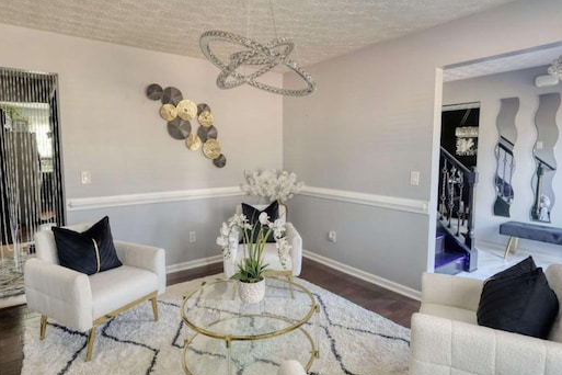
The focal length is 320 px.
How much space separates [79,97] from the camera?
3032mm

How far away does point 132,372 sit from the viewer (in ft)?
6.70

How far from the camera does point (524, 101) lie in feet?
14.3

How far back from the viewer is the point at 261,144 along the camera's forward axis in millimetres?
4377

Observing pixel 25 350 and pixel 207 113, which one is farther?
pixel 207 113

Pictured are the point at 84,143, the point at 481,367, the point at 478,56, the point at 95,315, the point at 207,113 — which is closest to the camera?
the point at 481,367

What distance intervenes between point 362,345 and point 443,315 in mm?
675

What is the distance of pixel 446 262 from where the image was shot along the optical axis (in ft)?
12.2

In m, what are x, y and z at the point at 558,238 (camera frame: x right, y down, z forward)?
(3.40, 0.62, 3.97)

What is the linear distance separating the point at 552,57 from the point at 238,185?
4.10 m

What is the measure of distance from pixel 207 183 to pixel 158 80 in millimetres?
1321

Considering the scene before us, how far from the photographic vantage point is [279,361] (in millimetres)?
2101

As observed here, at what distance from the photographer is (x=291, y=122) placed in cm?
442

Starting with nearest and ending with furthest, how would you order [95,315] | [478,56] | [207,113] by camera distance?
[95,315]
[478,56]
[207,113]

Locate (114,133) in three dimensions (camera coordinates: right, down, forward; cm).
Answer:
(-175, -57, 327)

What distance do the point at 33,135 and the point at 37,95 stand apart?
383 millimetres

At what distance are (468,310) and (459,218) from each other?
238cm

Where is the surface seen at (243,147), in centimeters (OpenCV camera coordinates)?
(-50, -54, 420)

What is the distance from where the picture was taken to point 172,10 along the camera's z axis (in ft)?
7.93

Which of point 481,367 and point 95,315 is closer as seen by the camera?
point 481,367

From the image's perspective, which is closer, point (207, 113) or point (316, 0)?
point (316, 0)

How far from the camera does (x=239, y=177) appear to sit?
4.20 metres

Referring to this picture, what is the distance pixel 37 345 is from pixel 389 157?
3381 millimetres
